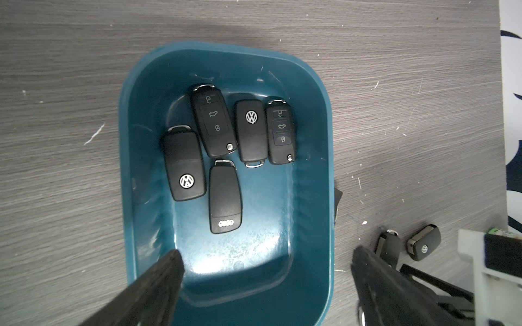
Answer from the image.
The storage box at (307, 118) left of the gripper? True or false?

false

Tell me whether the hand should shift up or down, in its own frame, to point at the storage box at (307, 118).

up

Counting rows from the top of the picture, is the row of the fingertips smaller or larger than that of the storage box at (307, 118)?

larger

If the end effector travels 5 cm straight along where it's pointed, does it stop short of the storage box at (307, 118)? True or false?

true

